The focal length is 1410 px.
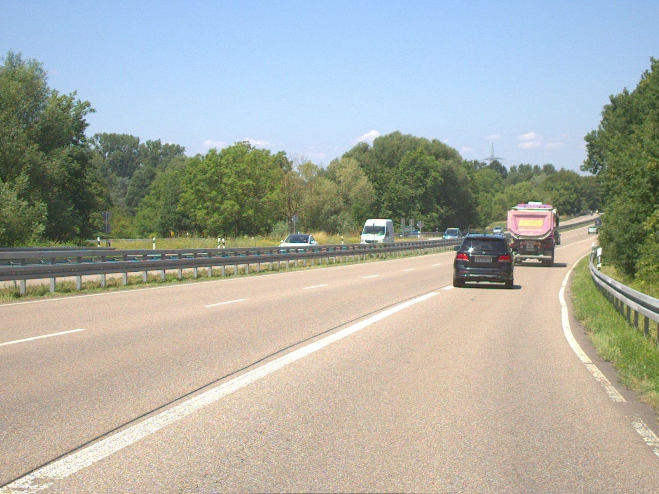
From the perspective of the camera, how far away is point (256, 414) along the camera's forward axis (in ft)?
38.0

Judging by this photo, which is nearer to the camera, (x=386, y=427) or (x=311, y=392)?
(x=386, y=427)

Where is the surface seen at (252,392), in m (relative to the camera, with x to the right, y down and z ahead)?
(-0.71, 1.34, 13.09)

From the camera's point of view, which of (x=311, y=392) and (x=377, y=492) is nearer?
(x=377, y=492)

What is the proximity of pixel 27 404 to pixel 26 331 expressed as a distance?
8413mm

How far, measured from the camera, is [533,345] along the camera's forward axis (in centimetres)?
2038

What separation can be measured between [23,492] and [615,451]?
14.5 feet

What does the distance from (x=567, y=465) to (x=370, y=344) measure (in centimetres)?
996

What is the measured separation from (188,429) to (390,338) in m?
10.5

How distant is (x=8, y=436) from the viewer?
10014 millimetres

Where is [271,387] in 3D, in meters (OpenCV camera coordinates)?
(-0.56, 1.35, 13.62)

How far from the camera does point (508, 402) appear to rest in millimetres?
13011

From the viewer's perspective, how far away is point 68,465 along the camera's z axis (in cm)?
881

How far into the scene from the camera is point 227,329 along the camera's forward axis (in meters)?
21.3

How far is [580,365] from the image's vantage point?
679 inches

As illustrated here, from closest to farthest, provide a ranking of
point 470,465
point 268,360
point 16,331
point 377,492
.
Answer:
point 377,492
point 470,465
point 268,360
point 16,331

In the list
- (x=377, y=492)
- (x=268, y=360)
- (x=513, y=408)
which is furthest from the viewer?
(x=268, y=360)

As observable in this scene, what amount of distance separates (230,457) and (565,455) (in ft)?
7.72

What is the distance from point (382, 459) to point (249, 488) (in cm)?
142

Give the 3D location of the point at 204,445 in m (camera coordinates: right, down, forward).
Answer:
(-0.87, 1.37, 9.81)

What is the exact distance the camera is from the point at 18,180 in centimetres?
7784

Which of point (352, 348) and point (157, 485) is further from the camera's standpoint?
point (352, 348)

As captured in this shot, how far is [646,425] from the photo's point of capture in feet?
38.3
